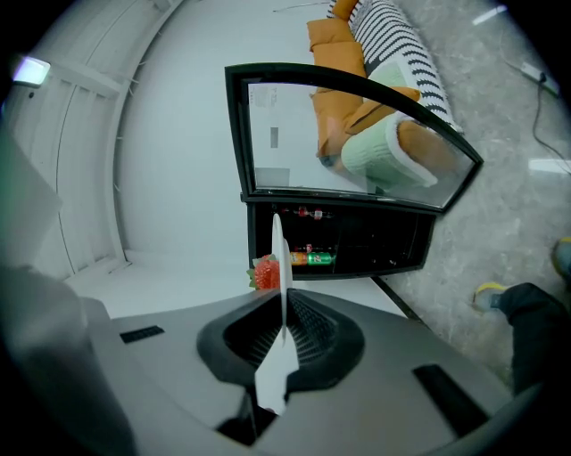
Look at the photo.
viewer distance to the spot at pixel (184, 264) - 1069 mm.
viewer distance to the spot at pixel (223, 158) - 897 mm.
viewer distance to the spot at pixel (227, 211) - 987 mm.
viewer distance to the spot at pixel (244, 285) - 1007 mm.
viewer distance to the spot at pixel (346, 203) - 447 mm.
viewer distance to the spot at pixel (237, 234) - 1028 mm.
